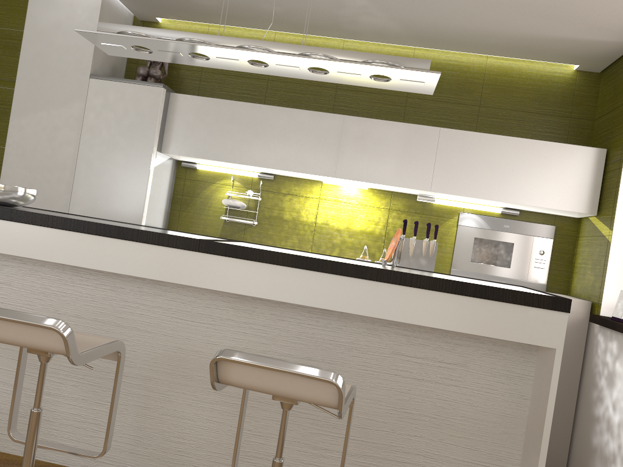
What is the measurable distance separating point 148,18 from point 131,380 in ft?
9.44

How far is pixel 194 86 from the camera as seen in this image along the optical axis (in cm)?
412

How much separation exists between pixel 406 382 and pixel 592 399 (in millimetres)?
1531

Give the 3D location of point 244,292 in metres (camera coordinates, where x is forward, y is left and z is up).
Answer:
(2.19, 0.27, -0.24)

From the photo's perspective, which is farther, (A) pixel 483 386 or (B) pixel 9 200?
(B) pixel 9 200

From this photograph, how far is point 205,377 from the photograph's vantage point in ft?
7.91

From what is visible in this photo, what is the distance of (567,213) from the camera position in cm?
361

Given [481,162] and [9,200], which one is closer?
[9,200]

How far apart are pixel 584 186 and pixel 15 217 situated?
324cm

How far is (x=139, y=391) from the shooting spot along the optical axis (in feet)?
8.02

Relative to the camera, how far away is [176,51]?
2573 millimetres

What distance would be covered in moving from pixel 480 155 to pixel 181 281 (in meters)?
2.23

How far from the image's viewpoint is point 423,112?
3.92 meters

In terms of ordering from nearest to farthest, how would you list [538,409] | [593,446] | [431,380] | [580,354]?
[538,409]
[431,380]
[593,446]
[580,354]

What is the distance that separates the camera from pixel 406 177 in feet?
11.8

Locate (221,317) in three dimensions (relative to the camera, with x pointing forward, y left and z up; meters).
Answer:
(2.41, 0.40, -0.37)

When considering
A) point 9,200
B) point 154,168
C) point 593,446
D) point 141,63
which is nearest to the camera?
point 9,200

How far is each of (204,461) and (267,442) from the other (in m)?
0.30

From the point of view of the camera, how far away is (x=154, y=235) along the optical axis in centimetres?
223

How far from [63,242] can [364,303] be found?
4.23 feet

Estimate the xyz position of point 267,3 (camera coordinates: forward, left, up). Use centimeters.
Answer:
(350, 29, 149)

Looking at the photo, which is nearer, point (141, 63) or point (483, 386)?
point (483, 386)

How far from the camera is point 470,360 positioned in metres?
2.28
